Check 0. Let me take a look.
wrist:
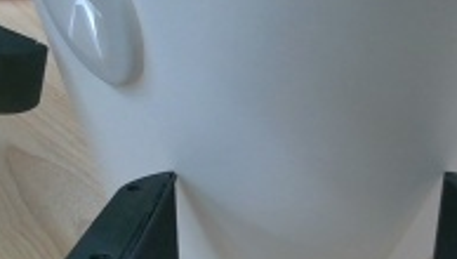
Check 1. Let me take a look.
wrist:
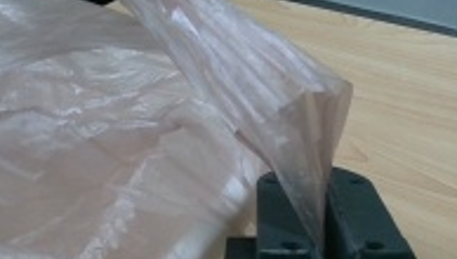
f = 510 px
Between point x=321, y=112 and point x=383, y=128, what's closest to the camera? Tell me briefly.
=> Going with point x=321, y=112.
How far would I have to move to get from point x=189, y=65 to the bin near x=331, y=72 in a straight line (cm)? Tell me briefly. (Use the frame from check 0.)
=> Looks like 2.8cm.
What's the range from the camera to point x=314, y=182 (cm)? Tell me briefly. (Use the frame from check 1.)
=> Estimated at 9.4cm.
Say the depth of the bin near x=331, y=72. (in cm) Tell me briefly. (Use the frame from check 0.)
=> Roughly 9.0cm.
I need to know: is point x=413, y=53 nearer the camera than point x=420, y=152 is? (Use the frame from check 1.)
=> no
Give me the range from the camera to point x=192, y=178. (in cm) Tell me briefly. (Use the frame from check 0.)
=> About 10.0cm.
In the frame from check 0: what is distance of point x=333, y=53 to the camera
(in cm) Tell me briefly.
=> Around 8.7cm.
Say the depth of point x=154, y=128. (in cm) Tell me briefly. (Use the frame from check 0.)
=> 9.8cm from the camera.
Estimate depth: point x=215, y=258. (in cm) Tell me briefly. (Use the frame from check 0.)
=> 12.4cm from the camera.
